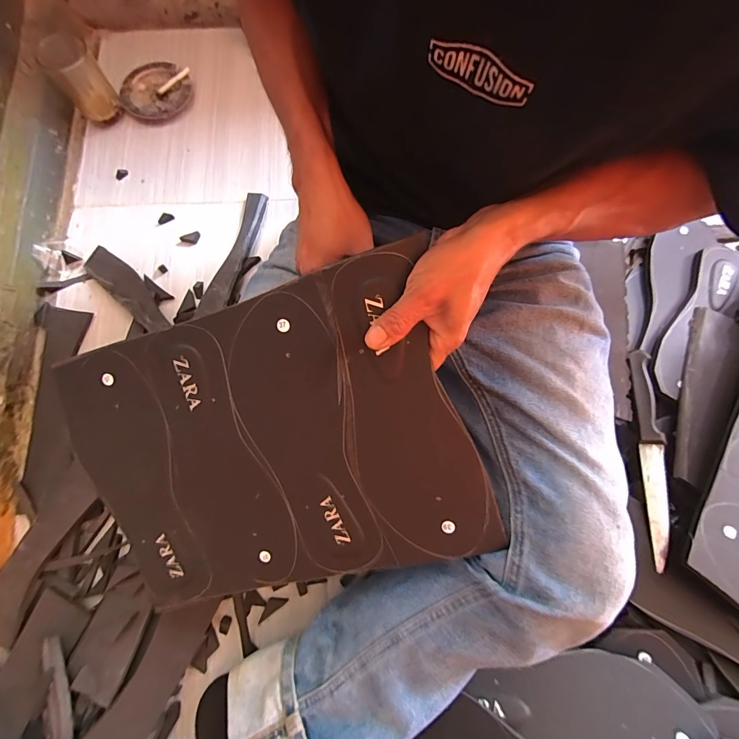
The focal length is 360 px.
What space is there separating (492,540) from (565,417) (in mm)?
120

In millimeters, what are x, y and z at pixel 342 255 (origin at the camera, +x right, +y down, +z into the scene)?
(-24, -100, 316)

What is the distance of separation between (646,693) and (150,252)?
31.18 inches

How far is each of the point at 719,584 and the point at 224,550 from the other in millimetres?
469

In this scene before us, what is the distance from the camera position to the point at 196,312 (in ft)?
1.67

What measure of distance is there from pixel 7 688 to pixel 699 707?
691mm

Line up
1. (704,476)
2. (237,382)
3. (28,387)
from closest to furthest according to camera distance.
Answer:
(237,382) → (704,476) → (28,387)

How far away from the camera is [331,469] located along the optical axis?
311 mm

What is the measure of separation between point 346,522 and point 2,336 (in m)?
0.52

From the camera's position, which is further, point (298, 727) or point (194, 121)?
point (194, 121)

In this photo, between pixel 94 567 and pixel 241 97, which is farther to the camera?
pixel 241 97

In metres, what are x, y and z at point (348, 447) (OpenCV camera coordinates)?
(-0.018, 0.066, 0.303)

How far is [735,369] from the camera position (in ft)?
1.52

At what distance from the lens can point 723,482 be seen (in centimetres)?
37.2

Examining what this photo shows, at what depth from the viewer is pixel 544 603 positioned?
0.867 feet

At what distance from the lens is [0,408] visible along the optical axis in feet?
1.52

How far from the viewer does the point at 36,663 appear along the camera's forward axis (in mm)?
394

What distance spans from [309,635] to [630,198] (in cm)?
48.5

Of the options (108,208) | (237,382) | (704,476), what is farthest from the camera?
(108,208)

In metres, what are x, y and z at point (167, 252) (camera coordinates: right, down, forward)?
(-0.306, -0.177, 0.545)

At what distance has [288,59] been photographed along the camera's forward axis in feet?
0.96

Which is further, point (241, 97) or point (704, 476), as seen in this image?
point (241, 97)

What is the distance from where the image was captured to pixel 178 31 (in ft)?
2.13
